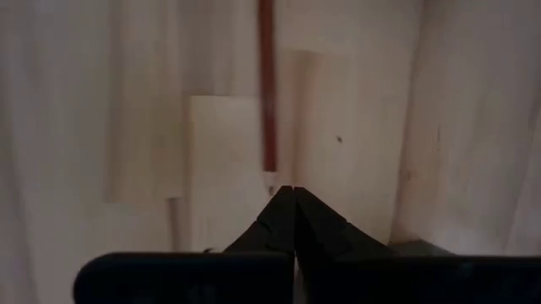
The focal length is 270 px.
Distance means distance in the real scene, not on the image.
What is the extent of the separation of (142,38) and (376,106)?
132 millimetres

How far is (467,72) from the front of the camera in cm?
18.8

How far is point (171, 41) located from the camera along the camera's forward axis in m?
0.124

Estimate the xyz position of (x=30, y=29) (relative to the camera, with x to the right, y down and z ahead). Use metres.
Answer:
(-0.095, -0.049, 0.107)

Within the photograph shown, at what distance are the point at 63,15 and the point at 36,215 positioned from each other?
86 mm

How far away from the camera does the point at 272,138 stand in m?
0.149

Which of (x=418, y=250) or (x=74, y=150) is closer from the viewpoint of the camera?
(x=74, y=150)

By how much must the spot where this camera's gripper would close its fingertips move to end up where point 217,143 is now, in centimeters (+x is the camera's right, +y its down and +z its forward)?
(-3.8, -2.4, 3.0)

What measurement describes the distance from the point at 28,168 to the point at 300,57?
0.444 ft

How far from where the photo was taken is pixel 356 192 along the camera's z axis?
0.576ft

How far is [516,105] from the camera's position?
0.213m

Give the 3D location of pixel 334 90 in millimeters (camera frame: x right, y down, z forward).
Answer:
(35, -36, 156)

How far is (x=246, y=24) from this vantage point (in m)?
0.133

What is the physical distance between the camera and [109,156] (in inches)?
4.90

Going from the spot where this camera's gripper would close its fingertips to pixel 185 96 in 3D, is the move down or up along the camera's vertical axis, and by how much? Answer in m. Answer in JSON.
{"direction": "up", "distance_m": 0.047}

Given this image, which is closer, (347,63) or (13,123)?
(13,123)

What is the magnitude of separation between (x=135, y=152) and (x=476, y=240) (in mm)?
269

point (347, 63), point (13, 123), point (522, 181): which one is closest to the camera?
point (13, 123)

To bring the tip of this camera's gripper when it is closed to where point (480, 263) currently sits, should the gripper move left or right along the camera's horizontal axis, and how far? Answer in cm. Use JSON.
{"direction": "right", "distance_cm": 1.7}

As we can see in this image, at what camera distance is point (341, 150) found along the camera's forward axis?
16.6cm

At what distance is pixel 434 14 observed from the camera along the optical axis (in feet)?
0.554

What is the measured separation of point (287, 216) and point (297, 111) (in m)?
0.085

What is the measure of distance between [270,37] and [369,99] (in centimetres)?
7.0

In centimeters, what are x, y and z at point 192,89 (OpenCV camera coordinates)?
(-3.8, -3.1, 13.1)

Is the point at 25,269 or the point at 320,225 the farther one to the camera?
the point at 25,269

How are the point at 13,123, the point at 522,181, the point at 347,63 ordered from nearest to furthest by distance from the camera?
the point at 13,123
the point at 347,63
the point at 522,181

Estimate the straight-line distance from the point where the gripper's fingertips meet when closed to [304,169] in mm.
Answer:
52
